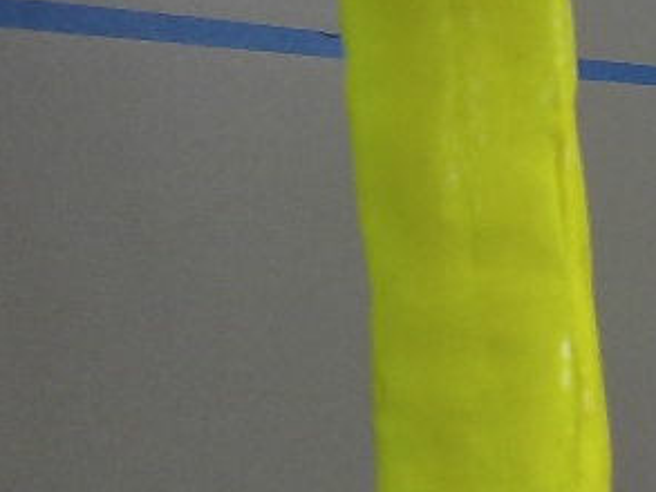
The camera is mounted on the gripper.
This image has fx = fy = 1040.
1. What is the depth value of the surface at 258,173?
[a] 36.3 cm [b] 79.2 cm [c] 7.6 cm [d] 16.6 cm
[a] 36.3 cm
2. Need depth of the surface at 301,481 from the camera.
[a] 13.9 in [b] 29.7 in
[a] 13.9 in
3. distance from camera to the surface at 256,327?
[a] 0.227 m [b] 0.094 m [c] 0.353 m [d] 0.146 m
[c] 0.353 m
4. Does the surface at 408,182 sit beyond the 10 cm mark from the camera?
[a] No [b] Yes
[b] Yes
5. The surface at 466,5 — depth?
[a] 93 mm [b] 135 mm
[b] 135 mm
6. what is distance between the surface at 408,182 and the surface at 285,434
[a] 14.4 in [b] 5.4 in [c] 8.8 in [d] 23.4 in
[c] 8.8 in
